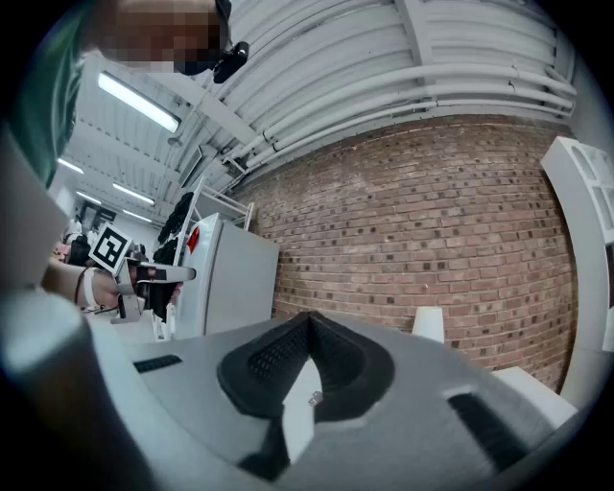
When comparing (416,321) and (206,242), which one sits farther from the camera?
(206,242)

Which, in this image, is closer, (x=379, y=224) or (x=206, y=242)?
(x=206, y=242)

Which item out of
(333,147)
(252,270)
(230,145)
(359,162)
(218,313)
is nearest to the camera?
(218,313)

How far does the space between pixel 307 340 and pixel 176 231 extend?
154.1 centimetres

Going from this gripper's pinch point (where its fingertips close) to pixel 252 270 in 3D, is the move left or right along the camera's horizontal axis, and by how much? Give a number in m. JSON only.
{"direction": "left", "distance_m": 0.362}

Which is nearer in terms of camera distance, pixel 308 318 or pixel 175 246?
pixel 308 318

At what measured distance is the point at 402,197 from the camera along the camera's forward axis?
2.601 ft

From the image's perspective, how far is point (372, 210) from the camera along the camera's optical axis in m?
0.881

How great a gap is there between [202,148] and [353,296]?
247.5cm

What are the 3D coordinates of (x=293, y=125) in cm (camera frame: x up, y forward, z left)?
(117.3, 122.5, 16.3)

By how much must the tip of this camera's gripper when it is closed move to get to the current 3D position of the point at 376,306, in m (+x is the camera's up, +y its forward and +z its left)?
(-0.304, 0.608, -0.376)

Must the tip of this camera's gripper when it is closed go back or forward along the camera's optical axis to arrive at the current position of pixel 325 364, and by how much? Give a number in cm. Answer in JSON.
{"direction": "back", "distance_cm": 2.8}

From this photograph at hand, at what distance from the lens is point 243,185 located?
2.100 metres

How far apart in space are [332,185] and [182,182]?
2.817m

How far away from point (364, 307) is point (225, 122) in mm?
2253

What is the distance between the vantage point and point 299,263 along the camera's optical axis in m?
1.077

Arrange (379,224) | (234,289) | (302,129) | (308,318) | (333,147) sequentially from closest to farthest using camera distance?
(308,318) → (234,289) → (379,224) → (302,129) → (333,147)

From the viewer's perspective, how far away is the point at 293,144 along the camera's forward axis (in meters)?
1.271

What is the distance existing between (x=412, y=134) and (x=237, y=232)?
146.6cm

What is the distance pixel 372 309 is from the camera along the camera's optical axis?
0.720m

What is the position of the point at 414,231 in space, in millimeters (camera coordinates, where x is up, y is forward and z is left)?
(55, 708, -593)

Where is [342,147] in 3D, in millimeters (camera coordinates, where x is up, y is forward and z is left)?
(875, 1189, -303)

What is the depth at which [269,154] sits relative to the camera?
4.645 ft

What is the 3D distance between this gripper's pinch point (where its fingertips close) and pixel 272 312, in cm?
114.0

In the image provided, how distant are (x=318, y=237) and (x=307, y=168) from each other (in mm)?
767

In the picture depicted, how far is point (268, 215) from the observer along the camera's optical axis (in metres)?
1.467

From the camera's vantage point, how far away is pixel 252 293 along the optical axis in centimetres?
88.4
